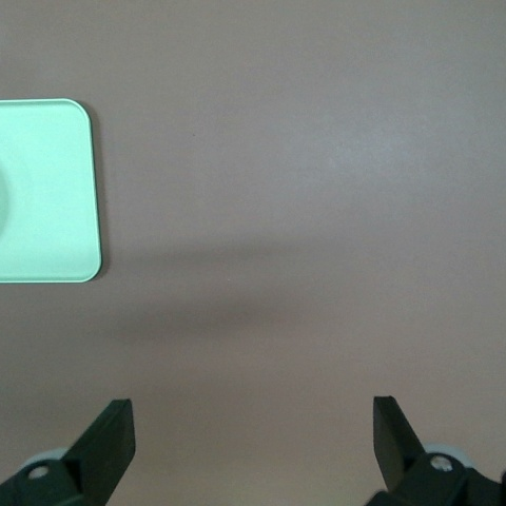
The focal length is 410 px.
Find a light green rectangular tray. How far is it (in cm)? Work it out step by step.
Pixel: (28, 148)
Opposite edges: (19, 100), (21, 282)
Apparent span = √((21 - 19)² + (282 - 100)²) = 182 px
Physical span ≈ 26.7 cm
Distance = focal length × physical span / apparent span = 410 × 26.7 / 182 = 60.1 cm
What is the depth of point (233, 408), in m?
0.64
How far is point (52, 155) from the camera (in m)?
0.59
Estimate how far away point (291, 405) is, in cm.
63.3
